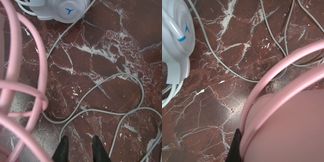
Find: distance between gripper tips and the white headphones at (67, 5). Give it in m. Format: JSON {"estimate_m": 0.229}
